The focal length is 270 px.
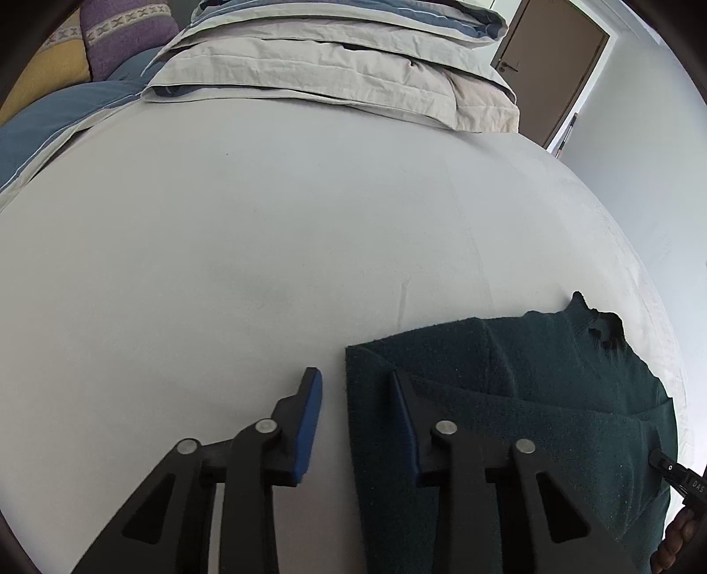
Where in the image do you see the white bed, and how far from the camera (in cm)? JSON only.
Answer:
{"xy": [266, 242], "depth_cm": 16.6}

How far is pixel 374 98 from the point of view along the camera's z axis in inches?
14.01

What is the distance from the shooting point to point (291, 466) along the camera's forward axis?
2.54 inches

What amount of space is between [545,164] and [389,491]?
990 mm

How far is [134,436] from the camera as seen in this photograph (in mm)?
85

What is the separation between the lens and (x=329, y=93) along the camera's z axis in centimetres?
34.8

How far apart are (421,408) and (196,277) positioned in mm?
137

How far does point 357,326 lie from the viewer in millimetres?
147

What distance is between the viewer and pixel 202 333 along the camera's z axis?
124 millimetres

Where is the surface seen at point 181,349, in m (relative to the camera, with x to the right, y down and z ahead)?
(-0.085, 0.022, 0.116)

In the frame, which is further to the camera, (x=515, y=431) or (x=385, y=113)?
(x=385, y=113)

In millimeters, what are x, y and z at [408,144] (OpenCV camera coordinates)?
(80, -222, 320)

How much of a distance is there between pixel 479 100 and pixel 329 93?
0.274 m

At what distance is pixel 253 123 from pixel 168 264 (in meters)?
0.245

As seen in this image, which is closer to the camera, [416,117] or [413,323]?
[413,323]

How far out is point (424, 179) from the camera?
0.267 meters

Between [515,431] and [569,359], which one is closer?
[515,431]

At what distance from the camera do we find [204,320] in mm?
128
